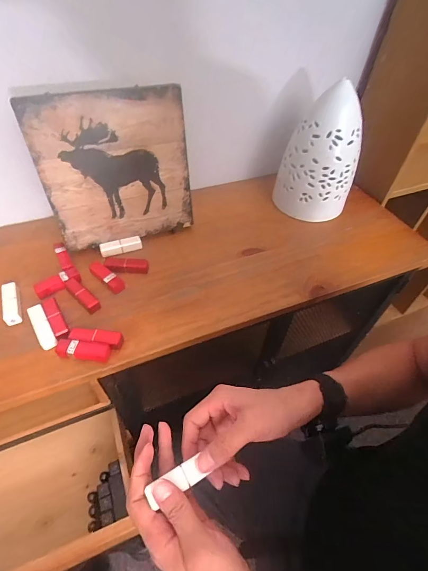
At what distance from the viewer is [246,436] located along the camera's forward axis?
1.017 ft

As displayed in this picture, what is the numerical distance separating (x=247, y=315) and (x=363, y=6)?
30.30 inches

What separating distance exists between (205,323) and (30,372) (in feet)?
0.867

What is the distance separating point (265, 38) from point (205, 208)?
0.331m

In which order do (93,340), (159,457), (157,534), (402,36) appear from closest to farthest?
(157,534)
(159,457)
(93,340)
(402,36)

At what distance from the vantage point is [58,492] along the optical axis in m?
0.603

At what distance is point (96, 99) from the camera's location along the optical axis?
47.1 cm

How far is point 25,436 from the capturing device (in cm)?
53.6

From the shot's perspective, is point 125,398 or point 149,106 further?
point 125,398

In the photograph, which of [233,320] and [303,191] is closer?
[233,320]

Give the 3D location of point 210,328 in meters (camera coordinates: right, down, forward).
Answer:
(-0.006, 0.071, 0.507)

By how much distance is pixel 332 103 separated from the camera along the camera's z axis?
629mm

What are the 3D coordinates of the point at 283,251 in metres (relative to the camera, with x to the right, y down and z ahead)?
(0.145, -0.070, 0.639)

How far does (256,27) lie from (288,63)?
0.593ft

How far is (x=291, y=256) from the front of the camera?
0.630 meters

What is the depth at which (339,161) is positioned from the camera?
2.047ft

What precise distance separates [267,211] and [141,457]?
1.965ft

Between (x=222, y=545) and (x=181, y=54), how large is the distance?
77.4 centimetres

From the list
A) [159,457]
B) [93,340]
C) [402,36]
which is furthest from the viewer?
[402,36]

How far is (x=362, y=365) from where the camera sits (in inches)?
16.57

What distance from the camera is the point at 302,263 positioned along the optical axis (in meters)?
0.617

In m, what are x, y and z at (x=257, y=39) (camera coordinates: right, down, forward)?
(0.078, -0.447, 0.559)

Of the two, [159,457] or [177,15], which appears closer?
[159,457]
